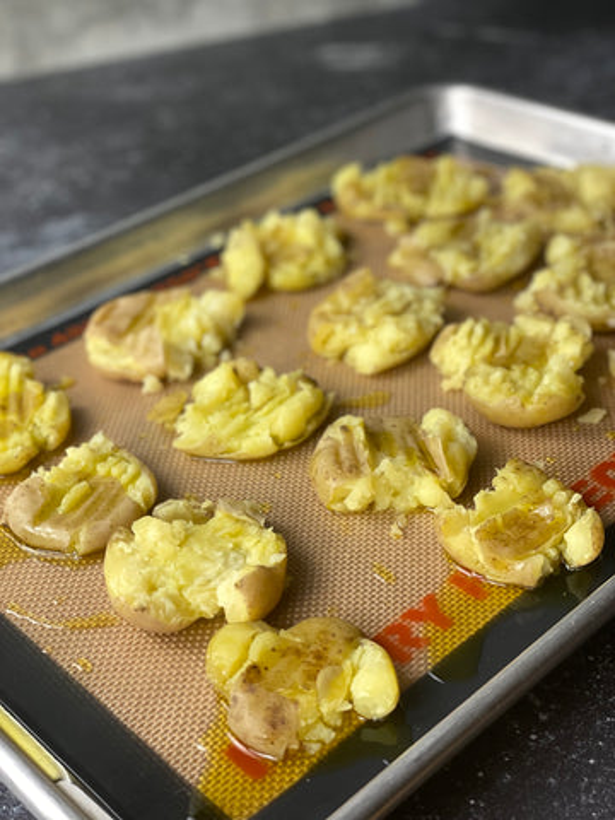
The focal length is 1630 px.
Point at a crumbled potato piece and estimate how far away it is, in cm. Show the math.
Position in the image: (298, 682)
Endpoints: (212, 682), (397, 680)
Span in pixels = √((397 − 212)² + (682 − 680)²) = 185 px
True span ≈ 6.3 cm
Distance from the camera = focal length × true span / span in pixels = 1630 × 6.3 / 185 = 55.5 cm
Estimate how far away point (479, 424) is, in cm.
69.0
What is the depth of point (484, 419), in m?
0.693
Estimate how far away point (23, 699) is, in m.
0.581
